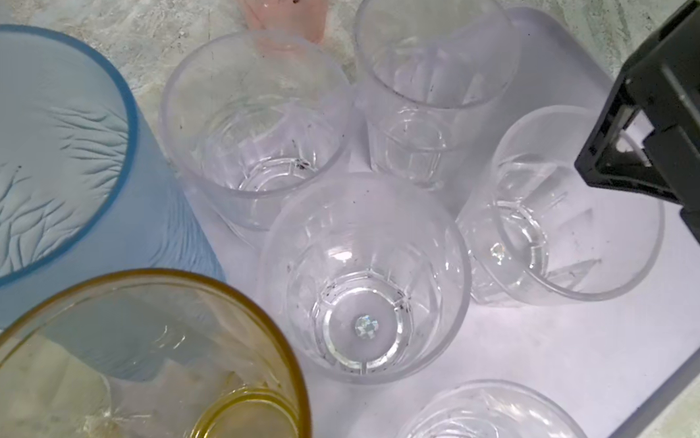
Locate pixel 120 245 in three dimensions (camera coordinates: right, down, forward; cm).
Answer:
(-6.5, 0.8, 13.9)

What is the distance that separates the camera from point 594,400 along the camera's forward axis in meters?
0.23

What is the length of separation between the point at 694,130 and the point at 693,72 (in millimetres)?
15

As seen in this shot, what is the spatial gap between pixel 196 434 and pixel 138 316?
12.7 cm

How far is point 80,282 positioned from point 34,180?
0.300 ft

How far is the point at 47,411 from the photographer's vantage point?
130 mm

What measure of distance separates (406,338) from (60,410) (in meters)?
0.17

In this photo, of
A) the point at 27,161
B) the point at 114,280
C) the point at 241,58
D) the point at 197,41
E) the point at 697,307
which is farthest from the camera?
the point at 197,41

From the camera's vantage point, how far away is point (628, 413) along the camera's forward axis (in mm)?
229

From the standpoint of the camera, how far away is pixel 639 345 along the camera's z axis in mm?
245

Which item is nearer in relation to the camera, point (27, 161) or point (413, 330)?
point (27, 161)

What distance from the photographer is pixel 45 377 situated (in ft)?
0.42

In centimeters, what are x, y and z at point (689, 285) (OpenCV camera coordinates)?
(22.2, 4.0, 26.1)

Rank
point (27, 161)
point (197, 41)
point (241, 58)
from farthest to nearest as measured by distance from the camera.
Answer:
point (197, 41), point (241, 58), point (27, 161)

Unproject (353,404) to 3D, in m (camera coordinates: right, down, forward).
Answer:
(0.003, 0.096, 0.238)

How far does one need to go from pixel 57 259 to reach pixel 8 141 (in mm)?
78

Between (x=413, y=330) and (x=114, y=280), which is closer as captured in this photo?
(x=114, y=280)

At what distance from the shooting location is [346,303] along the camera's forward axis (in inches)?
10.29

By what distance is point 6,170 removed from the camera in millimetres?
182

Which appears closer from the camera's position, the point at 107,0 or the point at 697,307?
the point at 697,307

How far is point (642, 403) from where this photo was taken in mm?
231

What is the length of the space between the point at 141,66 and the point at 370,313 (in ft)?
0.76

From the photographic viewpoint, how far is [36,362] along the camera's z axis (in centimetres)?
12.3
